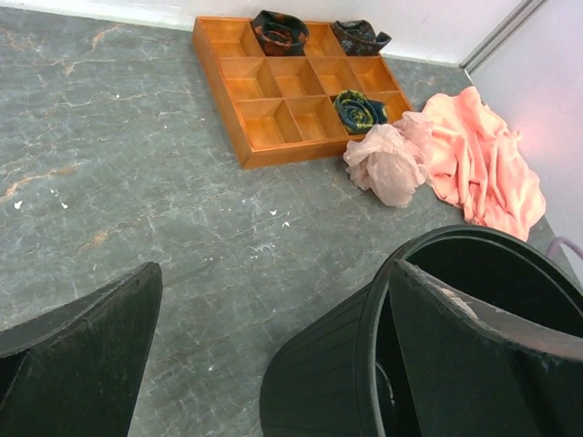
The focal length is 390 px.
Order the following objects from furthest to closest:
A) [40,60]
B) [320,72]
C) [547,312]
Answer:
[320,72] → [40,60] → [547,312]

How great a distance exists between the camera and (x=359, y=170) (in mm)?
618

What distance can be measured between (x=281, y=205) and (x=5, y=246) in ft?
1.116

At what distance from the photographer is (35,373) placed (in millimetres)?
69

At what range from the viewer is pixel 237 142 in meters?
0.576

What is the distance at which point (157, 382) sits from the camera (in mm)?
413

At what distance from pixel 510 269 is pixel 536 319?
0.167ft

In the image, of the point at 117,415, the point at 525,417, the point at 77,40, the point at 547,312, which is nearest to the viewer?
the point at 525,417

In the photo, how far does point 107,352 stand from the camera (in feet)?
0.326

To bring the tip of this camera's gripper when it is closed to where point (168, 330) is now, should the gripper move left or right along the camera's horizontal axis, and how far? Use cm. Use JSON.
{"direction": "left", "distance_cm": 13.3}

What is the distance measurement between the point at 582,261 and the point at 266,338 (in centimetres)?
67.6

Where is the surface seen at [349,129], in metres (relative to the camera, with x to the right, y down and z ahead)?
(0.091, -0.140, 0.625)

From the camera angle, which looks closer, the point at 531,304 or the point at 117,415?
the point at 117,415

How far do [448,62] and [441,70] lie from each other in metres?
0.054

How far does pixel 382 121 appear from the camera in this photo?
645 mm

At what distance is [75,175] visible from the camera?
47.5 cm

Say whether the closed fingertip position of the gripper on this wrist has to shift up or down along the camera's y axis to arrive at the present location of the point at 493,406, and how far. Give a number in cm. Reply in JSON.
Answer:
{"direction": "down", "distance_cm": 1.8}

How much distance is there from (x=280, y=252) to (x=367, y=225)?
16.2 centimetres

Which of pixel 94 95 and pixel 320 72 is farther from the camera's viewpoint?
pixel 320 72

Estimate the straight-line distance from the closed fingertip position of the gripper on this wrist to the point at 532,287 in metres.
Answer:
0.271

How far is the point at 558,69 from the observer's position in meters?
0.816

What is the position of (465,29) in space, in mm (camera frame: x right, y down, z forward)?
(382, -417, 876)

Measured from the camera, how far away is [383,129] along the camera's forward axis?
521 millimetres

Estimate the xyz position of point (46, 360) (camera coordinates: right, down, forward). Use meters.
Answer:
(-0.047, 0.027, 0.073)

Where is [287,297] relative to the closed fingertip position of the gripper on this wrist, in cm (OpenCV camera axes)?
(0.1, 8.4, 36.7)

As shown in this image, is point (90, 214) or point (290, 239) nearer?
point (90, 214)

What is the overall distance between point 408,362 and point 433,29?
2.940 feet
